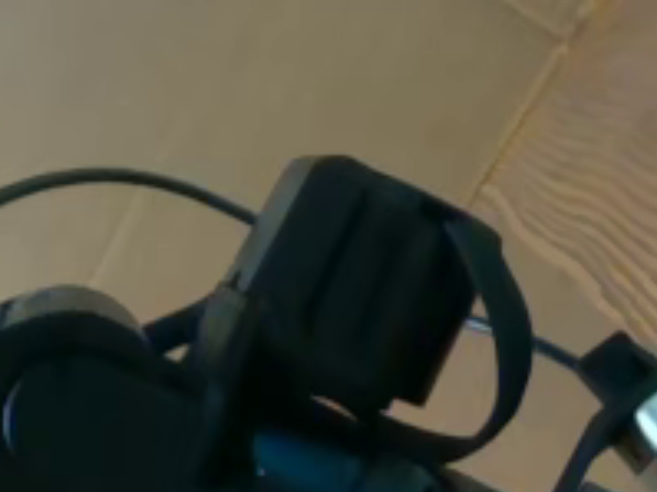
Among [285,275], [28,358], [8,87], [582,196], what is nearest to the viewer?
[28,358]

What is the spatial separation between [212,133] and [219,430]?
0.526 m

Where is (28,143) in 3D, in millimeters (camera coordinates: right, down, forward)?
(-217, -72, 782)

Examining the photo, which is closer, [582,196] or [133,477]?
[133,477]

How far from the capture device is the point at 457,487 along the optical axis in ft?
0.972

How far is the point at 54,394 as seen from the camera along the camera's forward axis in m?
0.270

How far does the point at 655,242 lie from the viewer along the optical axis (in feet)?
1.815

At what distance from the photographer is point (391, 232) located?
30.2 cm

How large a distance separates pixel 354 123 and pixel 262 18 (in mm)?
100

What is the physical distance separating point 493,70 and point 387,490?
0.558 meters

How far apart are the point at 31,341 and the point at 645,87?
476 millimetres

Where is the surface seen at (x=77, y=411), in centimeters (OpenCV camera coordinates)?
(-6.5, 4.3, 27.3)

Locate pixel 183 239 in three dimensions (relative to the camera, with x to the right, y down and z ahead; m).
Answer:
(-0.110, -0.004, 0.815)

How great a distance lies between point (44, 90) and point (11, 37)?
0.041 meters

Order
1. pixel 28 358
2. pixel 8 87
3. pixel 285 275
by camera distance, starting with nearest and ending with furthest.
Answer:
pixel 28 358
pixel 285 275
pixel 8 87

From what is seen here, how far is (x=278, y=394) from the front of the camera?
0.305 m

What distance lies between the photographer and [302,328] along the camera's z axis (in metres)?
0.299

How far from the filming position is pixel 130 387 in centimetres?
27.7

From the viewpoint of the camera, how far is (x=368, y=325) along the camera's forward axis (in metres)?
0.300

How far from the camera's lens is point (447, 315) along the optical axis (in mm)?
309

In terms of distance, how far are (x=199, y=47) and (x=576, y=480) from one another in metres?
0.547

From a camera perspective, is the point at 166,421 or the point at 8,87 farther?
the point at 8,87

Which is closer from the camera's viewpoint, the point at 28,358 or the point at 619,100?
the point at 28,358
